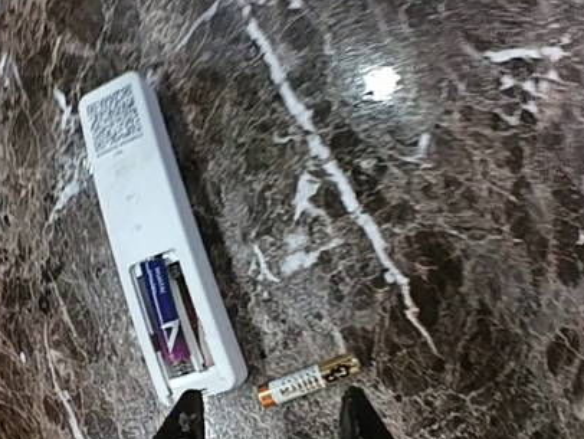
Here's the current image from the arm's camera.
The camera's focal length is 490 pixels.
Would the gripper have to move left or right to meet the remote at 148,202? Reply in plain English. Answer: Relative to the end effector, the remote at 148,202 falls on the left.
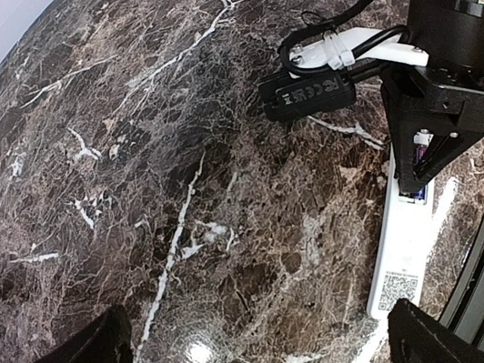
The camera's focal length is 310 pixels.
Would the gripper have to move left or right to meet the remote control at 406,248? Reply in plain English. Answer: Relative to the end effector, the remote control at 406,248 falls on the right.
